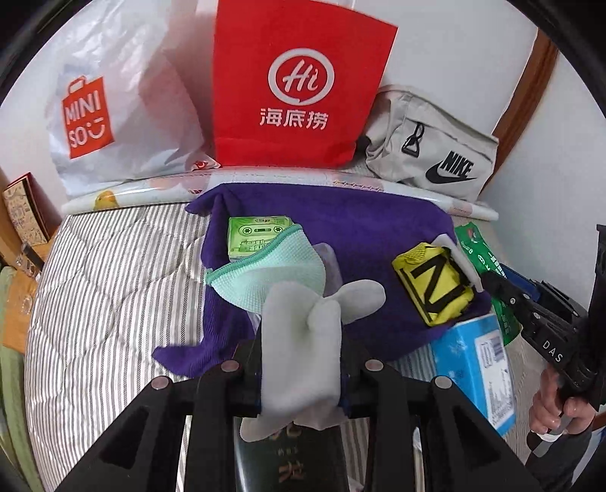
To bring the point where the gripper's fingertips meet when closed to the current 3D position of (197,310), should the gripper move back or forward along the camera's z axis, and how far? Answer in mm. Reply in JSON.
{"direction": "forward", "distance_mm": 86}

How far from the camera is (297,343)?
0.292 feet

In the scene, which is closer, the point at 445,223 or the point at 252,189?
the point at 252,189

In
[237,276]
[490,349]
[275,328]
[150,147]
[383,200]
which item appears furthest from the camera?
[383,200]

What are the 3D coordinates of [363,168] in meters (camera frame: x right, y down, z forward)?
(0.122, -0.179, 0.409)

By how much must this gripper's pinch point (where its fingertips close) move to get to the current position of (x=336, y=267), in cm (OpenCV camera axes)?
(3.9, -3.0, 11.4)

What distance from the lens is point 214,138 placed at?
0.294 meters

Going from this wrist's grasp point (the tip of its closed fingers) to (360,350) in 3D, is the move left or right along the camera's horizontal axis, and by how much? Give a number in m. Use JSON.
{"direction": "right", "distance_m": 0.025}

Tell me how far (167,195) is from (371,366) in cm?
29.6

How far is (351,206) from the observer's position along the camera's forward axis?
308mm

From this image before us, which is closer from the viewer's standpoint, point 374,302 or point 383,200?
point 374,302

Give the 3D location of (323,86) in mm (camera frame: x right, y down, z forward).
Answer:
(32, -234, 244)

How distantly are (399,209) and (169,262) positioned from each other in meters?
0.323

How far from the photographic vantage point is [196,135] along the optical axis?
27.8cm

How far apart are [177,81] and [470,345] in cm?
45.9

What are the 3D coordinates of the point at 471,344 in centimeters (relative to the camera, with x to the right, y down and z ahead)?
(18.0, 8.5, 18.3)

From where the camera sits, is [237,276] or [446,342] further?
[446,342]

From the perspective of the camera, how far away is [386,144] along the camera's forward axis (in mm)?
344

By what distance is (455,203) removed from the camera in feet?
1.220

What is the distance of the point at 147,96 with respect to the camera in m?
0.164

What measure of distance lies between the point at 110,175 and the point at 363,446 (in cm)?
43.6

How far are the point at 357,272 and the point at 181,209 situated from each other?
0.241 metres

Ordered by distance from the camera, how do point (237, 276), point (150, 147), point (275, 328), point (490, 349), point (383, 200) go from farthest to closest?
point (383, 200) → point (150, 147) → point (490, 349) → point (237, 276) → point (275, 328)

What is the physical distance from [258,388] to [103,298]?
0.244 m

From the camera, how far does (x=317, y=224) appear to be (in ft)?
0.970

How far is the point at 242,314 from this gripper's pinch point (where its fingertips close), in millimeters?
96

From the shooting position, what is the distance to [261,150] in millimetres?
320
